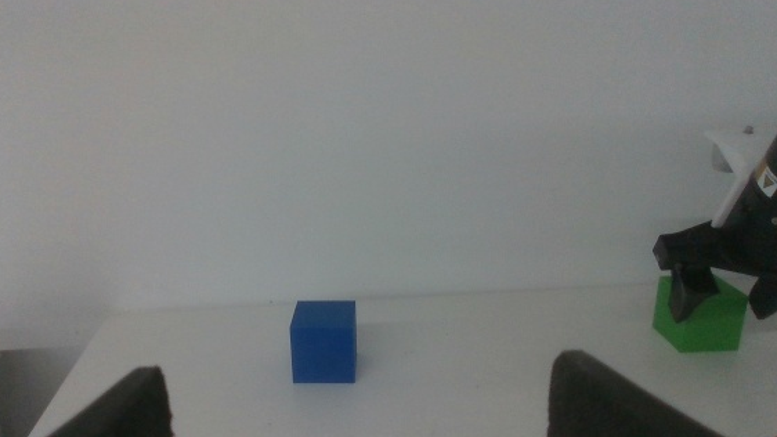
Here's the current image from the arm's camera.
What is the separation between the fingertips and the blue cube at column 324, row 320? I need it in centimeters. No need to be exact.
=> Distance is 39 cm.
